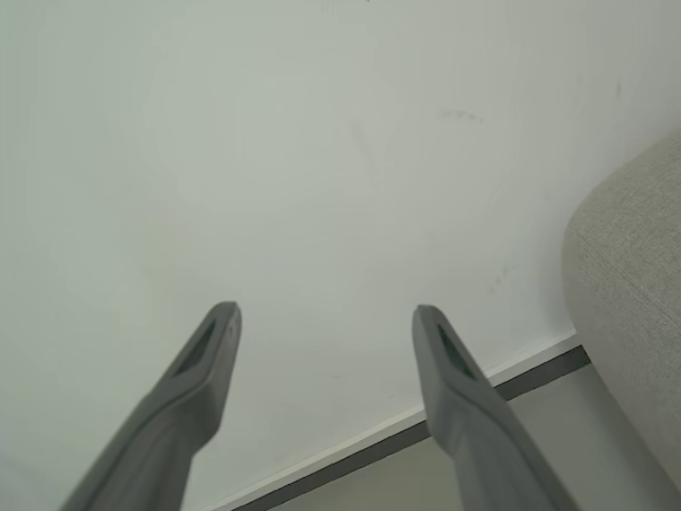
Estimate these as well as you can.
dist the surface at x=670, y=458 to the surface at x=34, y=201 ... 29.0 inches
viewer distance to the surface at x=91, y=177 ... 21.9 inches
range to the surface at x=34, y=201 ... 22.5 inches
farther of the surface at x=670, y=458 and the surface at x=287, y=400 ... The surface at x=287, y=400
depth reading for the surface at x=569, y=462 ... 22.3 inches
